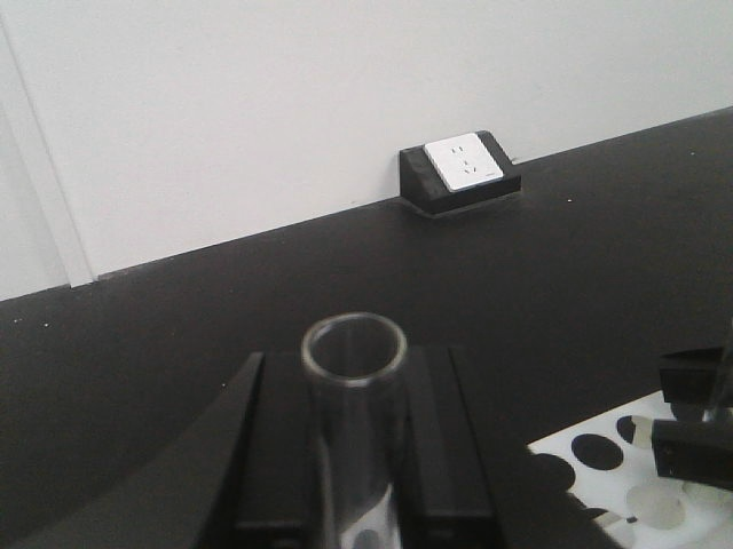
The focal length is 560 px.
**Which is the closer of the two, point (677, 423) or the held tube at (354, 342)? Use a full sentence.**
Of point (677, 423) and the held tube at (354, 342), the shallower in depth is the held tube at (354, 342).

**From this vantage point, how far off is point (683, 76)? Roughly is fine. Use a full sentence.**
Point (683, 76) appears at a camera distance of 96 centimeters.

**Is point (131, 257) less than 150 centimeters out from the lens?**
yes

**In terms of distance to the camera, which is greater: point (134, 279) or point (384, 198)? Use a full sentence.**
Comparing point (134, 279) with point (384, 198), the object at greater depth is point (384, 198).

